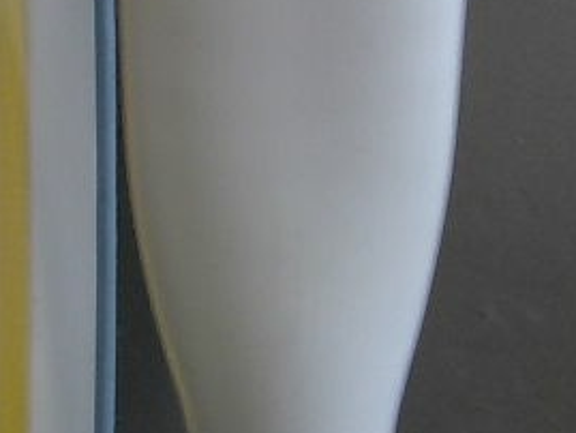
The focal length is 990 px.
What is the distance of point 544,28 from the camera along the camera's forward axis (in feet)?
0.900

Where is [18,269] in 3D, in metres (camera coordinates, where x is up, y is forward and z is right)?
(-0.015, 0.275, -0.076)

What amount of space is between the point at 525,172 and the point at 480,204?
15mm

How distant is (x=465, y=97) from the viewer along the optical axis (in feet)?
0.920

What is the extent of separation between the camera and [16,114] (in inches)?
10.47

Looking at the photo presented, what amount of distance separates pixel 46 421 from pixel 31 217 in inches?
2.35

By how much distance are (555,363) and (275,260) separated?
0.215m

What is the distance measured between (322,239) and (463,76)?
0.604 ft

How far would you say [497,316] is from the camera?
0.979ft

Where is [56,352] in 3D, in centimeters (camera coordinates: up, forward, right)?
(-3.9, 28.3, -6.6)

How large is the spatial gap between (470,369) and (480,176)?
0.191 feet

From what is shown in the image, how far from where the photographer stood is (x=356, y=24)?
0.101 meters

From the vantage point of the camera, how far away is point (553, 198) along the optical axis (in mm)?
288

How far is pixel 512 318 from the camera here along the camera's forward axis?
0.298m

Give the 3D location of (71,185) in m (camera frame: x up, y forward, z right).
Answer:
(0.008, 0.271, -0.060)

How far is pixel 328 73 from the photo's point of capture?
0.333 ft

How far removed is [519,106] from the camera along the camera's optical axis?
28.1cm
